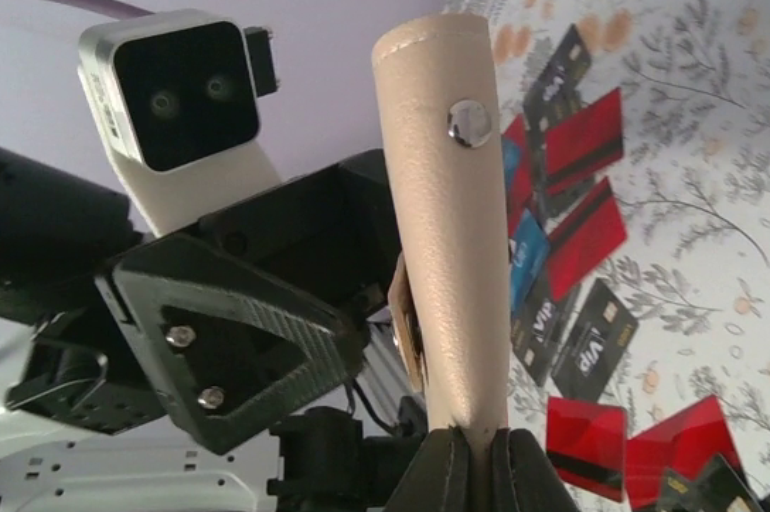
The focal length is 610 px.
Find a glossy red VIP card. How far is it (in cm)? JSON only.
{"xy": [588, 426], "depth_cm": 38.9}
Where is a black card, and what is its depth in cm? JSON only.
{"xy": [605, 324], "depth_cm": 38.9}
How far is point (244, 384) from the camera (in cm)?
18.1
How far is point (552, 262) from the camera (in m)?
0.46
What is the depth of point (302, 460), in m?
0.49
